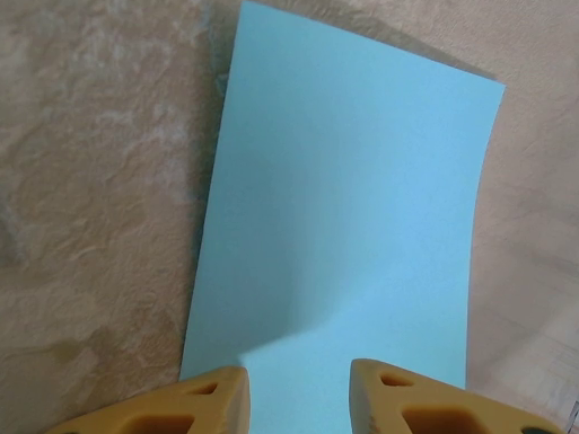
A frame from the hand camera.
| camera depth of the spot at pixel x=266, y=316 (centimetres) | 9.2 |
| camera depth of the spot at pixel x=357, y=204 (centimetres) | 10.0 |
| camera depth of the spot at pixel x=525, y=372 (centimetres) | 29.1 |
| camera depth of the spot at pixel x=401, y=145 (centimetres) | 10.5 |
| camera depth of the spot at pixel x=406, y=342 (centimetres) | 13.6 |
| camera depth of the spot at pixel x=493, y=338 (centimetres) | 21.3 |
